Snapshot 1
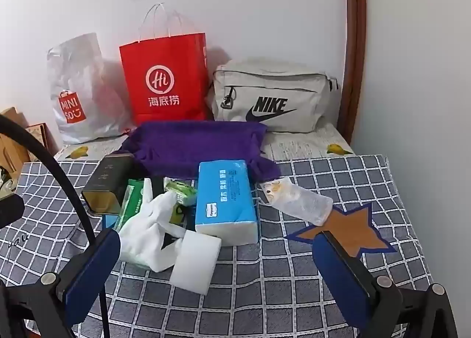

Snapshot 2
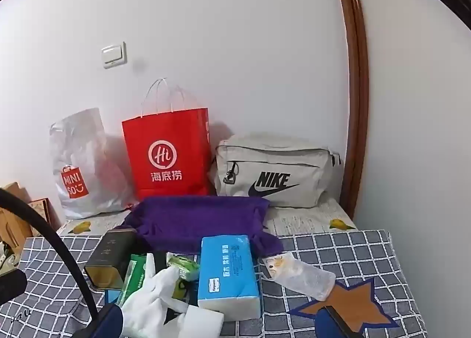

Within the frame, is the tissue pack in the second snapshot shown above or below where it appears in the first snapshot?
below
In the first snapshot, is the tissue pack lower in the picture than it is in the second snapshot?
no
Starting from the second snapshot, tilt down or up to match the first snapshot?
down
